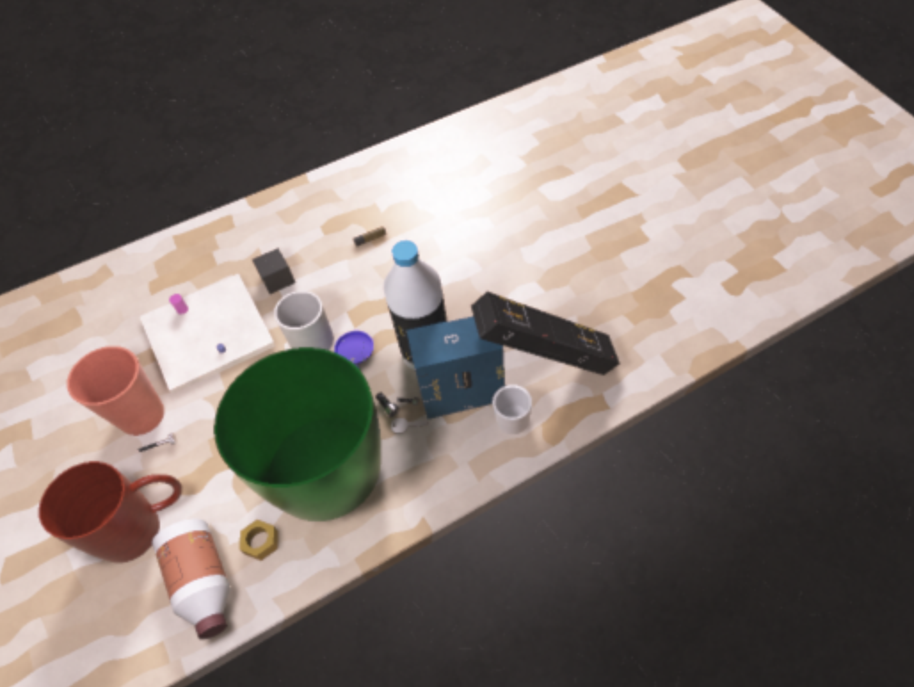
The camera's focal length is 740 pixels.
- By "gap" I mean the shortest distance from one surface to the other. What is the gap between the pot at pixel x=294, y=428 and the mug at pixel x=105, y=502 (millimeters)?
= 74
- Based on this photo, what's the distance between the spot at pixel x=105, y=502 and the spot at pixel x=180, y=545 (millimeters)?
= 139
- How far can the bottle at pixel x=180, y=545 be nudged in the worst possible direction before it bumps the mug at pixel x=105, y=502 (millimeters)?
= 17
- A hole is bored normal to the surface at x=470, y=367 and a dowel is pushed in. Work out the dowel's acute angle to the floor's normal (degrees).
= 90
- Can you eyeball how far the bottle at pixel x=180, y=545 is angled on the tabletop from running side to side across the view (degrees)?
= 63
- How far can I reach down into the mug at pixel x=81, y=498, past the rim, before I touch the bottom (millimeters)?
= 106
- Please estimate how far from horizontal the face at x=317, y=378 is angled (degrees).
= 85
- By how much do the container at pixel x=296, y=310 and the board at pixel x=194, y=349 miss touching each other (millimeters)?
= 20
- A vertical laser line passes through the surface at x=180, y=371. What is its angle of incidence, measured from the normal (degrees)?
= 0
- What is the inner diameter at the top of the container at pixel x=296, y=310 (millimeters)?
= 56
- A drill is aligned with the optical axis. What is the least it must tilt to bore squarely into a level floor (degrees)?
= 33
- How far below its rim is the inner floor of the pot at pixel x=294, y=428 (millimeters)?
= 143
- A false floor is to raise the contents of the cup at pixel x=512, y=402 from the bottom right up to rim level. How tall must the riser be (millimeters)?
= 42
